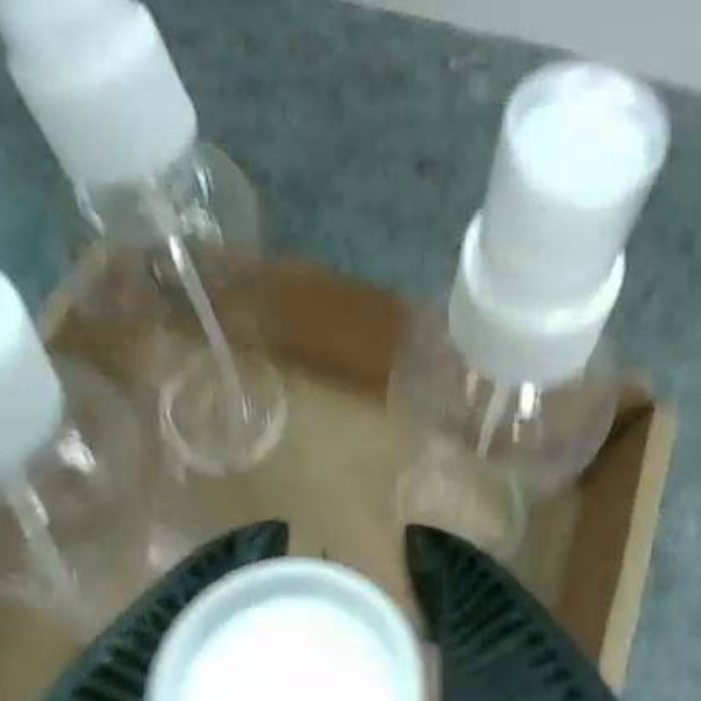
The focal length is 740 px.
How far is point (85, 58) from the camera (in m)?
0.101
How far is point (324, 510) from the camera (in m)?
0.205
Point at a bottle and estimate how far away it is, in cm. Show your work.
Position in the image: (167, 215)
Opposite edges: (72, 247), (253, 190)
Apparent size = √((253 − 72)² + (247 − 190)²) = 190 px
Actual size ≈ 3.4 cm
Depth = focal length × actual size / apparent size = 740 × 3.4 / 190 = 13.2 cm
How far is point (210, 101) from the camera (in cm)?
26.4
